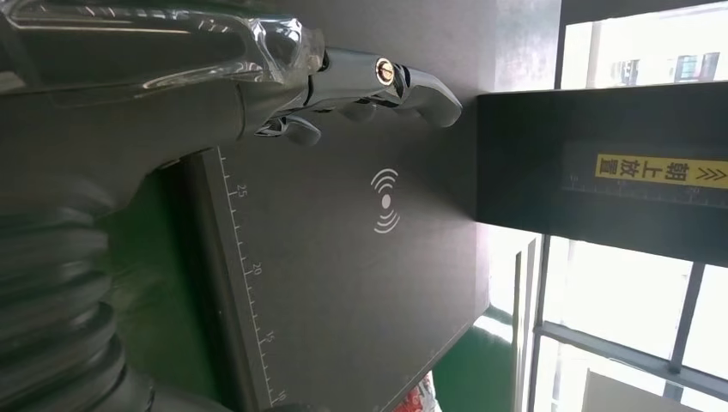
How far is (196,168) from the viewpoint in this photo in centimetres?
16.2

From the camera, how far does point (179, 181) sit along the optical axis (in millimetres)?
163

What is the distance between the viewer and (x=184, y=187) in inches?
6.43
